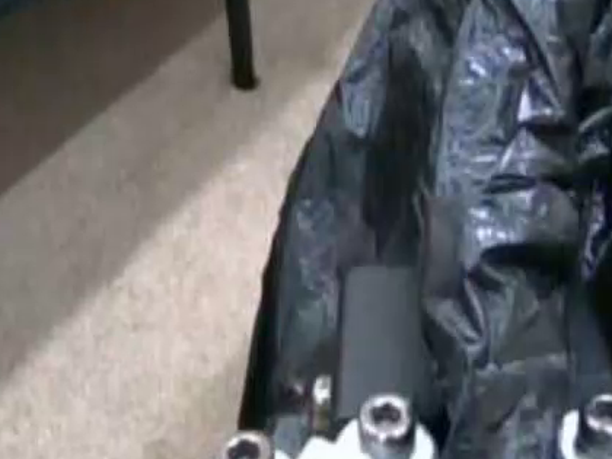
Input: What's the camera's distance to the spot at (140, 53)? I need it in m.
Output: About 0.83 m.
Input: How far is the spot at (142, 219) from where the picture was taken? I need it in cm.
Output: Close to 67 cm.
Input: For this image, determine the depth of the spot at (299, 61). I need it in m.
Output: Approximately 0.82 m.
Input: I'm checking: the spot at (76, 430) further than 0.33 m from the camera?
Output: yes
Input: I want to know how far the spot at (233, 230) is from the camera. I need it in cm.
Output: It's 66 cm away.
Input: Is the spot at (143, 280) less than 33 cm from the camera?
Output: no
